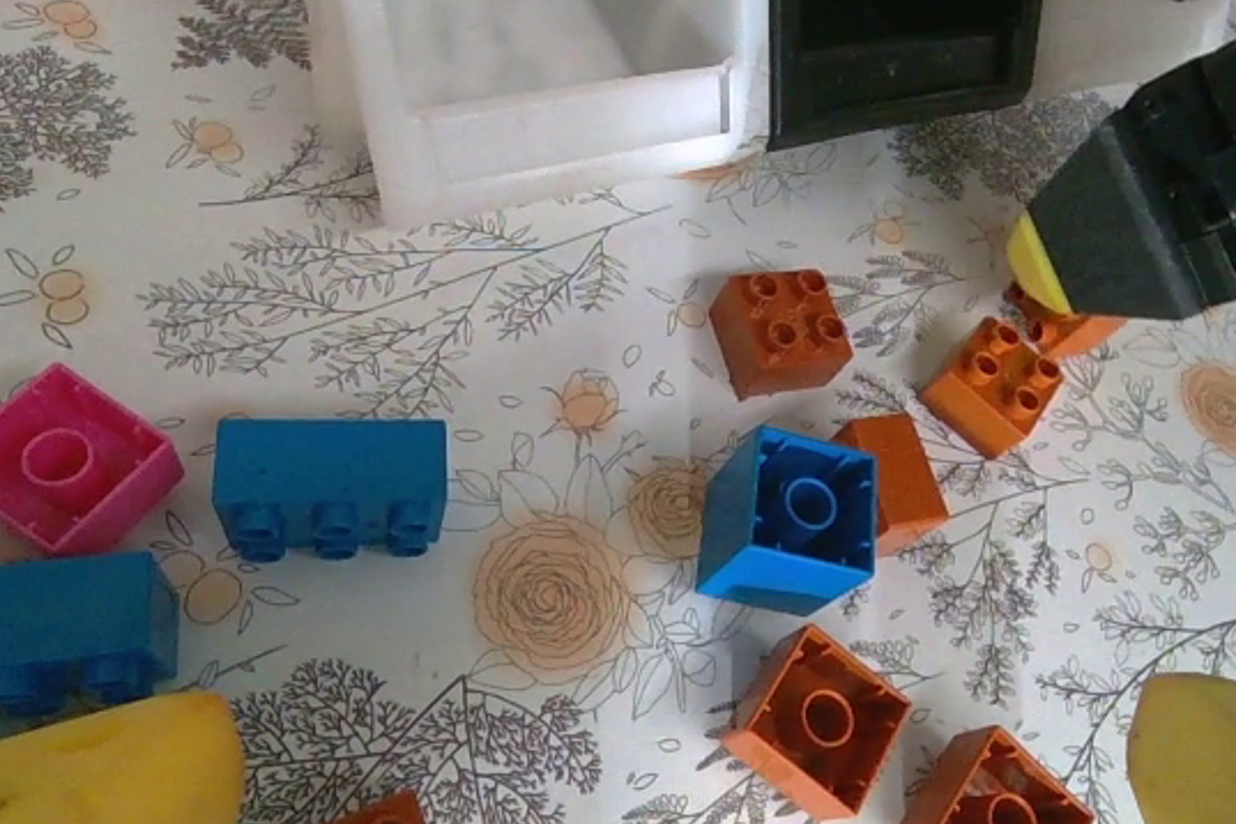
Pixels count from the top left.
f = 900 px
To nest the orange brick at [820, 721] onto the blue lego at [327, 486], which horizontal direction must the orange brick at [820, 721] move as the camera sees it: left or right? left
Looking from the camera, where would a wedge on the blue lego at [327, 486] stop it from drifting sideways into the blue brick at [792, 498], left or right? right
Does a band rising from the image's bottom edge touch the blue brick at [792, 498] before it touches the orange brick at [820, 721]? no
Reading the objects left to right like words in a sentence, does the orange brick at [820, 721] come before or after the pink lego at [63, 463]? after
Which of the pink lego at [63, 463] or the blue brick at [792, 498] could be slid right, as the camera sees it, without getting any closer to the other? the blue brick
